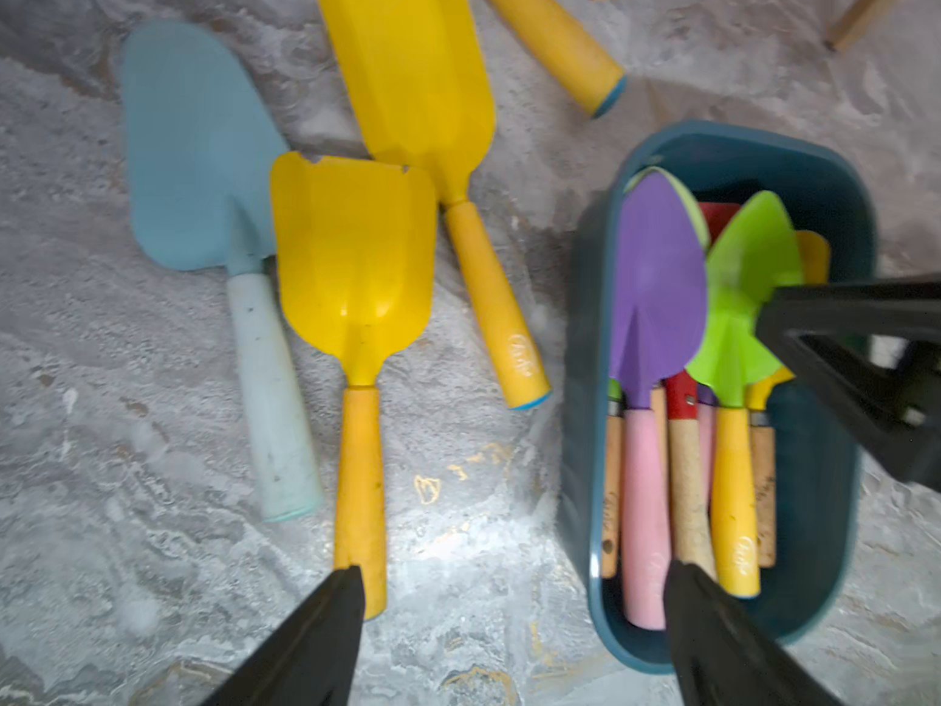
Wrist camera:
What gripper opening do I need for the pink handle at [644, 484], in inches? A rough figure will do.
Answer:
1
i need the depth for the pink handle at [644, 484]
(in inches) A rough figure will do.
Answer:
8
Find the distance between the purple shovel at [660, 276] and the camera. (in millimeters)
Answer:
213
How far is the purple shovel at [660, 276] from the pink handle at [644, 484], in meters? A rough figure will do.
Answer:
0.10
